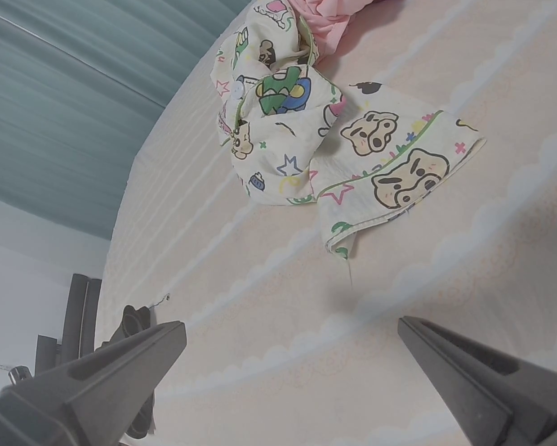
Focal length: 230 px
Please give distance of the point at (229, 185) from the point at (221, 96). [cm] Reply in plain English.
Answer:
The 3D distance between the point at (229, 185) and the point at (221, 96) comes to 13.3 centimeters.
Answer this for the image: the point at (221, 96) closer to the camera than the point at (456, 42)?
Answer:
Nope.
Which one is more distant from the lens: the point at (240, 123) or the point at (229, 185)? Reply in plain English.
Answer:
Given the point at (240, 123) and the point at (229, 185), the farther one from the lens is the point at (229, 185).
